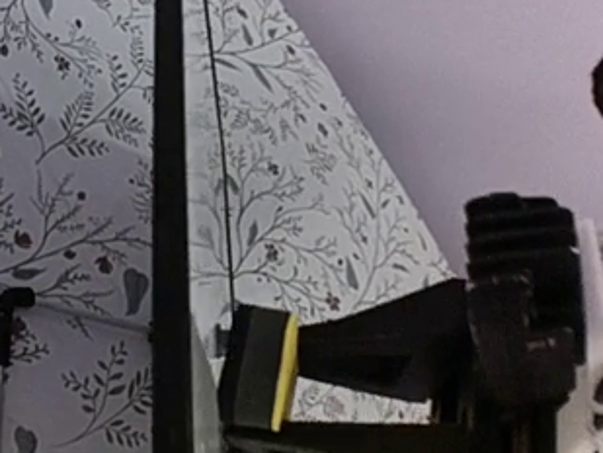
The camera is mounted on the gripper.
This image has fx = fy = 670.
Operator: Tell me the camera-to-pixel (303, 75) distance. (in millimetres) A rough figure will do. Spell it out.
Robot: seven hundred fourteen millimetres
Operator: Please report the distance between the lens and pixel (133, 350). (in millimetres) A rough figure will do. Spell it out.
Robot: three hundred seventy-six millimetres
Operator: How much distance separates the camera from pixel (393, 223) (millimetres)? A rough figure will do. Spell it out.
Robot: seven hundred sixteen millimetres
